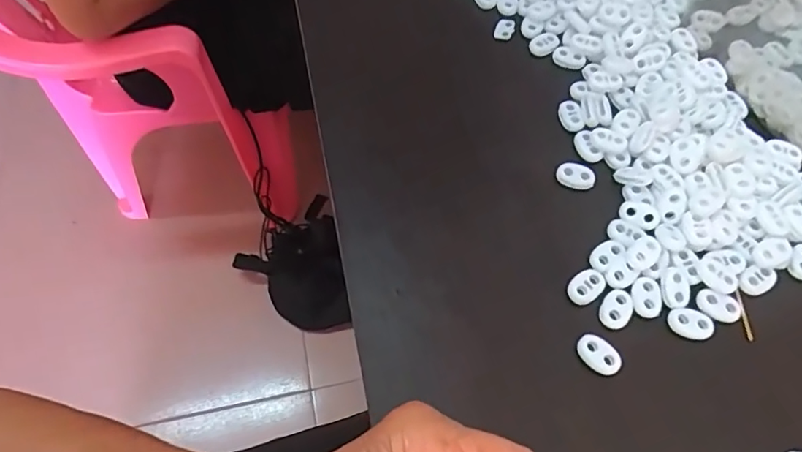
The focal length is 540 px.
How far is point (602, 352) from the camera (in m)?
0.274
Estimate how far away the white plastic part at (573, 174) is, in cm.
32.7
